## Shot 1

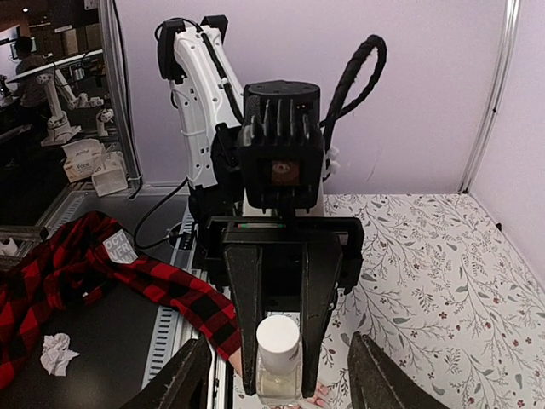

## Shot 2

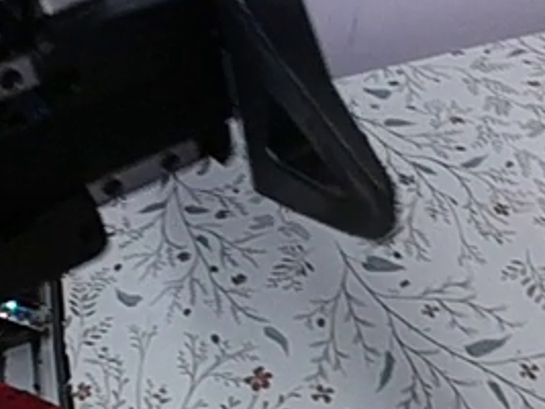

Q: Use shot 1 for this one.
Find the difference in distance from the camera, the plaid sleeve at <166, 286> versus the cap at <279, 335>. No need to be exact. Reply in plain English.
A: by 368 millimetres
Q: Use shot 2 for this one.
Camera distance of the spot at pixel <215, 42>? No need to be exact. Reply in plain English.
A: I'd estimate 190 millimetres.
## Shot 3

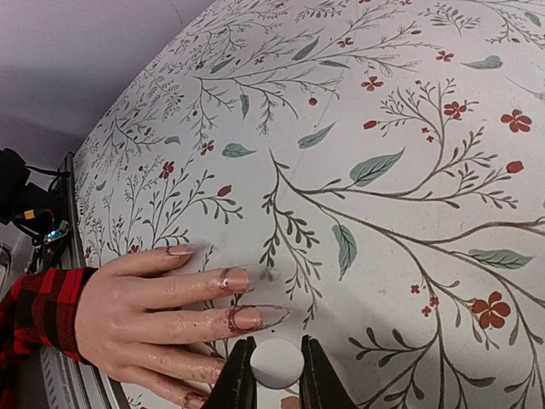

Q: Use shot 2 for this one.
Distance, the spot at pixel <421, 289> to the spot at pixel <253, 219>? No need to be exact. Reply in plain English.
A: Close to 162 millimetres.
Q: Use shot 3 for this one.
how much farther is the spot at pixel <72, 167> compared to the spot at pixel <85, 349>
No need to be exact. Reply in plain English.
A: Roughly 289 millimetres farther from the camera.
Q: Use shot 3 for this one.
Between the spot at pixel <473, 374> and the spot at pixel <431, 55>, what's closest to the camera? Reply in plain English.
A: The spot at pixel <473, 374> is nearer the lens.
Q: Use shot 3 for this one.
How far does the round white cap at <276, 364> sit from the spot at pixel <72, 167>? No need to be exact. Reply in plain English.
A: Just about 528 millimetres.
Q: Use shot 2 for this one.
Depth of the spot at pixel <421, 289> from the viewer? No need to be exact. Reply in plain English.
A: Roughly 509 millimetres.
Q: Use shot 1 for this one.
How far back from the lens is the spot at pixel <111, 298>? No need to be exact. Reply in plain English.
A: 466 millimetres.
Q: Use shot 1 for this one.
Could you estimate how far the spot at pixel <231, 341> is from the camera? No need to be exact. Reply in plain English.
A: Roughly 387 millimetres from the viewpoint.
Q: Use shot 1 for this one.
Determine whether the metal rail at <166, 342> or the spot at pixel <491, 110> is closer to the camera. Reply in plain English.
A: The metal rail at <166, 342> sits closer.
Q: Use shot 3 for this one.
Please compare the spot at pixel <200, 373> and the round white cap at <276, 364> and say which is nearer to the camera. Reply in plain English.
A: The round white cap at <276, 364> is closer.
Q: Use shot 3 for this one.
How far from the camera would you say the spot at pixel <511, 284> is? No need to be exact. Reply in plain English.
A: The spot at pixel <511, 284> sits about 85 millimetres away.
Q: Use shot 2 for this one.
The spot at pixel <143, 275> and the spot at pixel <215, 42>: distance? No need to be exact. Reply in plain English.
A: I get 396 millimetres.
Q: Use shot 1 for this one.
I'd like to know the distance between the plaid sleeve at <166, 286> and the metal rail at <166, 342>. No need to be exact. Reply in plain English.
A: The distance is about 98 millimetres.
